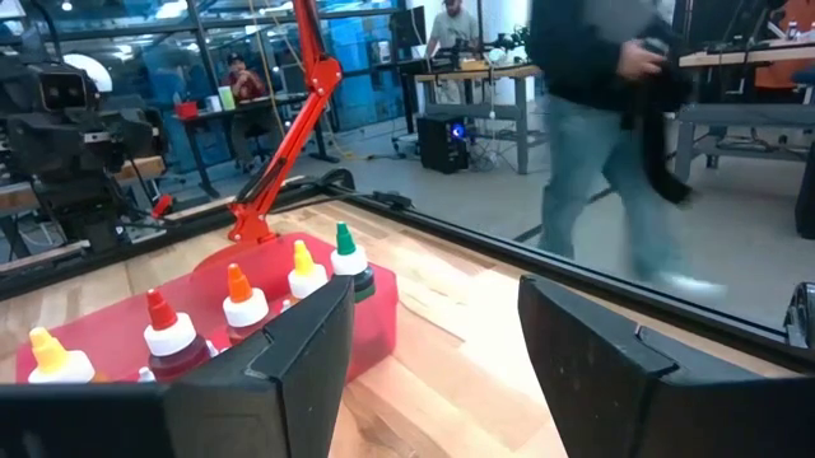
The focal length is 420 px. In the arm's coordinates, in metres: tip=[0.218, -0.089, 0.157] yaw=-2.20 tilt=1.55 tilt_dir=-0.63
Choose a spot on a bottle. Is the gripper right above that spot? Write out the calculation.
Bottle: at (180, 347)
Going straight down, the gripper lands: below the image
Error right in the image ~ -0.167 m
Error up in the image ~ 0.117 m
Image right, in the arm's axes = (cos(yaw), sin(yaw)) = (cos(-2.20), sin(-2.20)) = (-0.589, -0.808)
Image up, in the arm's axes = (-sin(yaw), cos(yaw)) = (0.808, -0.589)
Move = error right * image right + error up * image up = -0.167 * (-0.589, -0.808) + 0.117 * (0.808, -0.589) = (0.193, 0.066) m
Target = tip + move = (0.218, -0.089) + (0.193, 0.066) = (0.411, -0.023) m
Length of the move = sqrt(0.193**2 + 0.066**2) = 0.204 m
Lined up (within 0.02 m)? 0.204 >= 0.02, so no
